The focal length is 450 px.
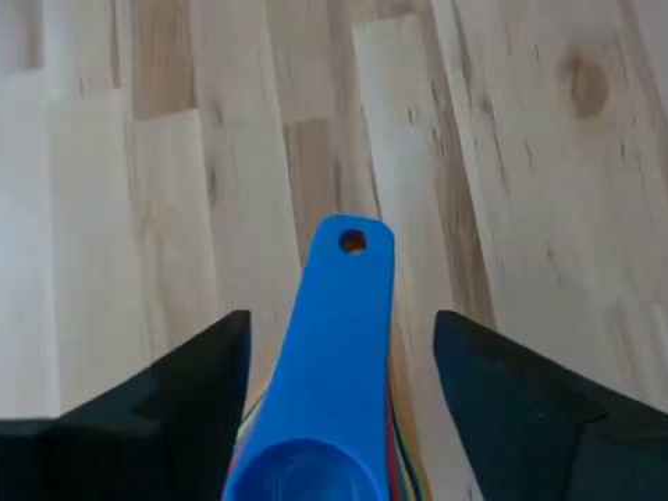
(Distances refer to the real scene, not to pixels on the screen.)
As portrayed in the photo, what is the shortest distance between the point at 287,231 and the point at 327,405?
0.105 metres

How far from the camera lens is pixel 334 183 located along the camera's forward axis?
0.232 metres

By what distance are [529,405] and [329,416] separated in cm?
8.7

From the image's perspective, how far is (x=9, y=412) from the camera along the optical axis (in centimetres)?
22.5

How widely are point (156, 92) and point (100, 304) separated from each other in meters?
0.120

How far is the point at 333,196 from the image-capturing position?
0.758 ft

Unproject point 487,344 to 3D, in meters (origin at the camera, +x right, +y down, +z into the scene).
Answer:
(0.029, 0.018, 0.088)

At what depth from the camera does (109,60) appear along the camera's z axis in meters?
0.252

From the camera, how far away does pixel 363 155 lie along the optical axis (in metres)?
0.233

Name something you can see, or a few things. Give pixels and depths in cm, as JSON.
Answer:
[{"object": "blue handle", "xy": [338, 327], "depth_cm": 15.4}]

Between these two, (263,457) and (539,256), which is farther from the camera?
(539,256)

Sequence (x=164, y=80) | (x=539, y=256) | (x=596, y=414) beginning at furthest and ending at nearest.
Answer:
(x=164, y=80) → (x=539, y=256) → (x=596, y=414)

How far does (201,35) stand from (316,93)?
77mm

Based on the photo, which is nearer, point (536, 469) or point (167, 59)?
point (536, 469)

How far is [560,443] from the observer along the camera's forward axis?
0.211 ft

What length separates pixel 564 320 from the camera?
8.45 inches

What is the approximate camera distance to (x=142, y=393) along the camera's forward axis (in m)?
0.064

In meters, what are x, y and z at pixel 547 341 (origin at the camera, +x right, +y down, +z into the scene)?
(0.099, 0.042, 0.214)
